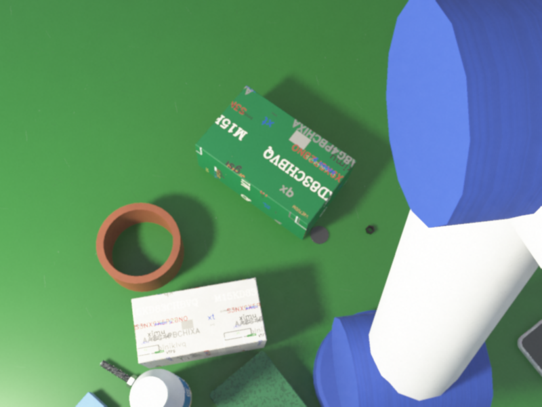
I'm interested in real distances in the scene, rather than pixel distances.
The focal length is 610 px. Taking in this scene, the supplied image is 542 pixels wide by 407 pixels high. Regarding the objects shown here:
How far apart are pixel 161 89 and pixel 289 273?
0.949 feet

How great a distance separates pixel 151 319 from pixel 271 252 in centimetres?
17.3

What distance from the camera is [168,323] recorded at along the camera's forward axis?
612mm

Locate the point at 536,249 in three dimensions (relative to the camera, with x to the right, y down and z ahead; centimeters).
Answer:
(12.1, 2.1, 27.6)

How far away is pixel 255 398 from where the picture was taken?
633 mm

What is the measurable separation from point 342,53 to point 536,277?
373 mm

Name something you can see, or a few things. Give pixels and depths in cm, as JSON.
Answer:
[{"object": "coin", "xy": [319, 235], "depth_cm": 72.8}, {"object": "box", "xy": [198, 323], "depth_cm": 61.3}]

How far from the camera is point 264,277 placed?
0.710m

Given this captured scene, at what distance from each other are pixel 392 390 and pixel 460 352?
9.4 centimetres

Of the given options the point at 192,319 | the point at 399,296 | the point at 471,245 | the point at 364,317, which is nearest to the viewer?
the point at 471,245

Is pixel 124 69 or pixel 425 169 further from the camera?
pixel 124 69

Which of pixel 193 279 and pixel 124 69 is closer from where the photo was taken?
pixel 193 279

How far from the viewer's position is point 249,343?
61.6 cm

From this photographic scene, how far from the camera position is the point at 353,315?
0.554m

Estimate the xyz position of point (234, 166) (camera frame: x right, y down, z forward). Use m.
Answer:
(-0.041, -0.042, 0.686)

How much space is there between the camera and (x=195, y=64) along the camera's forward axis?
0.798 metres

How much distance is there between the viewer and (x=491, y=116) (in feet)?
0.745

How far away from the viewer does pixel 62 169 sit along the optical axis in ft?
2.433
